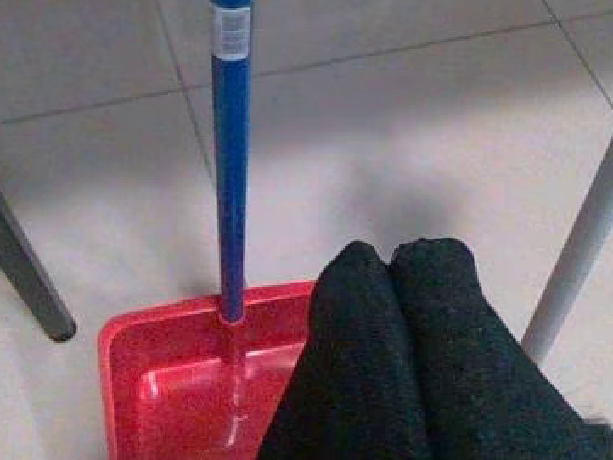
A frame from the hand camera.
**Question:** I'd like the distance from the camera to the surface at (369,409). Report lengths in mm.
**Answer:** Around 63 millimetres

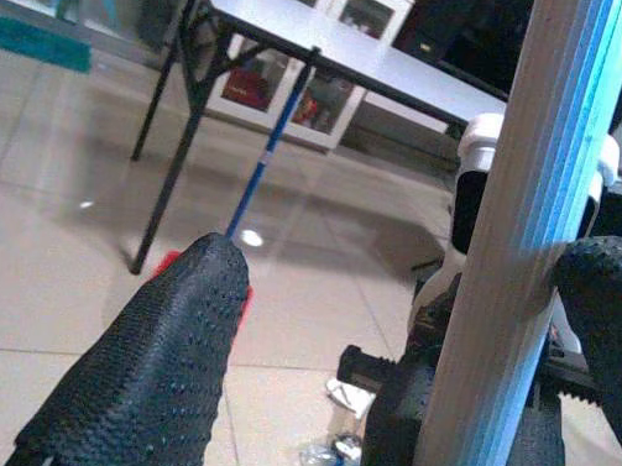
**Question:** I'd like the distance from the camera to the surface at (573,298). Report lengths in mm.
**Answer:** Around 86 millimetres

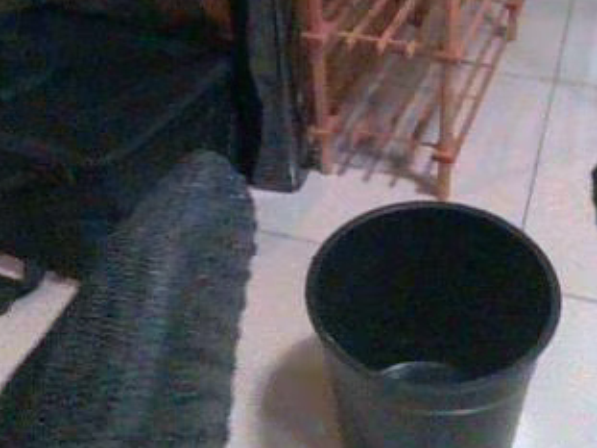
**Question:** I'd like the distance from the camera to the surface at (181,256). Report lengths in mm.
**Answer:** Around 78 millimetres

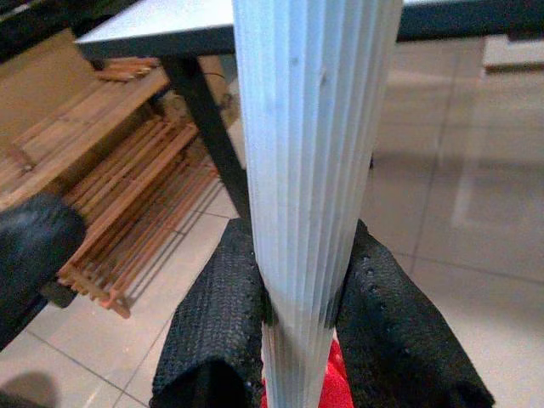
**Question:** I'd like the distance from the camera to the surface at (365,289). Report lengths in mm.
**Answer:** Around 69 millimetres

